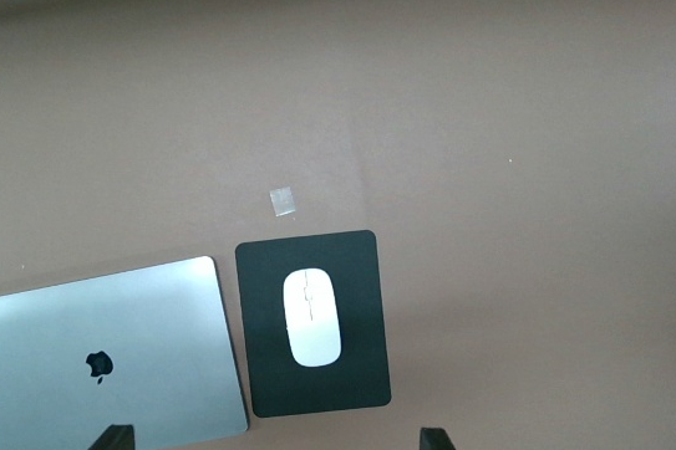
### Judging by the image, how wide do you think the white mouse at pixel (311, 316) is in inches? Return JSON.
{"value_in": 2.3}

### Please compute the straight-line distance between the white mouse at pixel (311, 316) and the closed silver laptop at pixel (107, 364). Measure in inches. Return JSON.
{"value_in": 9.6}

### How long is the white mouse at pixel (311, 316) in actual size in inches? Return JSON.
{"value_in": 4.4}

